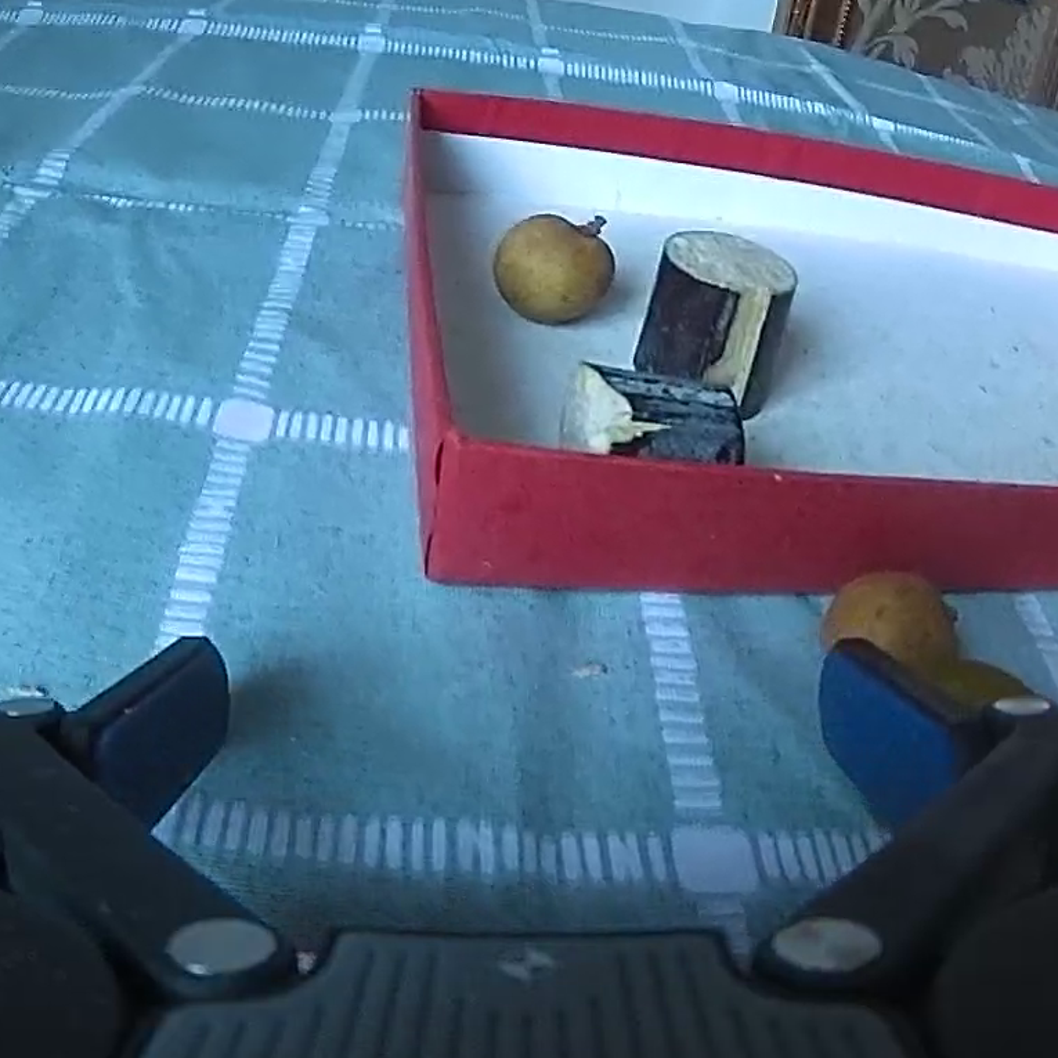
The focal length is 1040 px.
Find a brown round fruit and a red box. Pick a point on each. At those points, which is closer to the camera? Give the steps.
Brown round fruit: pixel (552, 263), depth ≈ 26.3 cm
Red box: pixel (967, 382), depth ≈ 29.4 cm
Depths: 26.3 < 29.4
Answer: brown round fruit
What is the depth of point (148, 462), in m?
0.209
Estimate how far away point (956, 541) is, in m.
0.199
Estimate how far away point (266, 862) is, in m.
0.138
